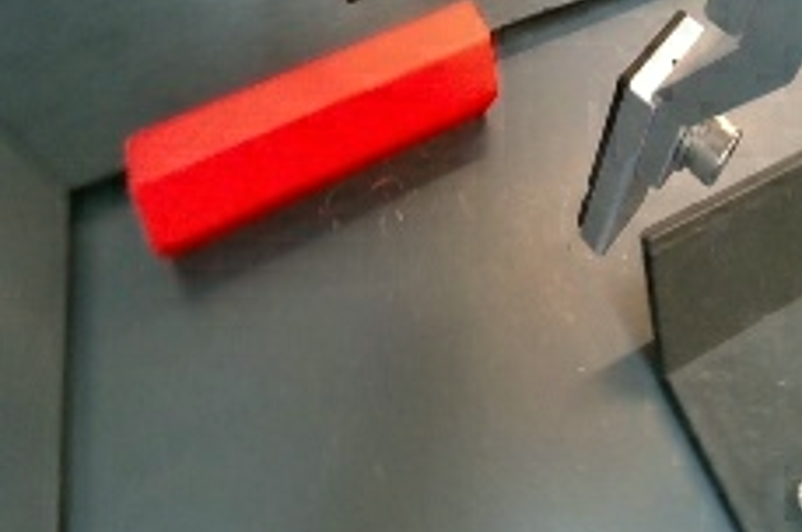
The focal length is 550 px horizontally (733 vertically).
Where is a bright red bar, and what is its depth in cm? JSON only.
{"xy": [208, 173], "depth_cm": 20.9}
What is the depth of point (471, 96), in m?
0.24
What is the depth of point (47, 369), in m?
0.19
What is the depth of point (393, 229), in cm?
23.4
